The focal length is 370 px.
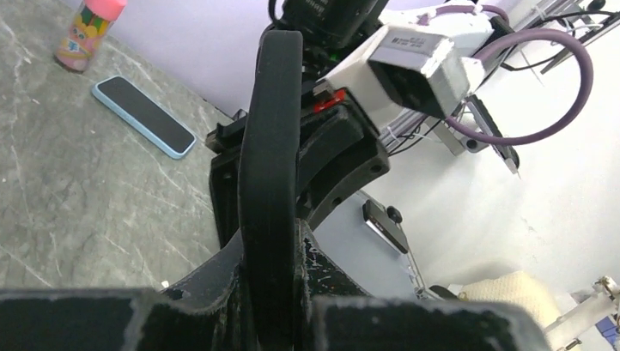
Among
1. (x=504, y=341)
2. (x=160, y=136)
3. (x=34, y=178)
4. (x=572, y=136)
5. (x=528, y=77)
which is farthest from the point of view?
(x=572, y=136)

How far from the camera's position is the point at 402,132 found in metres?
0.848

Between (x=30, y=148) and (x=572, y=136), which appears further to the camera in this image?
(x=572, y=136)

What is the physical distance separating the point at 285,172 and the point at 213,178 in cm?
17.4

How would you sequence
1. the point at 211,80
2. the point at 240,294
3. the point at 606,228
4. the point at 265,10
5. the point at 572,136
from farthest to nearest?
the point at 606,228, the point at 572,136, the point at 211,80, the point at 265,10, the point at 240,294

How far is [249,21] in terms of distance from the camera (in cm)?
68.8

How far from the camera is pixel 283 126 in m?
0.077

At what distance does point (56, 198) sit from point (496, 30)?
0.524m

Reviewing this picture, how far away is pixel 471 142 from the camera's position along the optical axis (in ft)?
3.010

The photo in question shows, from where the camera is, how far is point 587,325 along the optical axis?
909mm

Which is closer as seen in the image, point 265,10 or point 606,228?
point 265,10

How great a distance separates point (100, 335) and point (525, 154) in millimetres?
1396

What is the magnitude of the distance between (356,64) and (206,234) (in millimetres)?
350

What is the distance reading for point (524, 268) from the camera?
163.2cm

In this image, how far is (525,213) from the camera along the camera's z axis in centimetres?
141.3

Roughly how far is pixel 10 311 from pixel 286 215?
0.045m

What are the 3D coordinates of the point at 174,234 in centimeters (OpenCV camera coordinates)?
(-16.4, 7.2, 44.2)

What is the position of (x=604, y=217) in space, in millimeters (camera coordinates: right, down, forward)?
(1130, 162, 1455)

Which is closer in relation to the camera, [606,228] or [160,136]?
[160,136]

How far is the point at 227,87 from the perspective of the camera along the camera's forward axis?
0.761 meters

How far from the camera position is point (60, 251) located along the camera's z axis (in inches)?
12.93

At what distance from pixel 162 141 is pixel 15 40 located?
216 millimetres

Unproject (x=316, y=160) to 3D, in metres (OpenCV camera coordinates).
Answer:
(0.003, -0.009, 0.210)
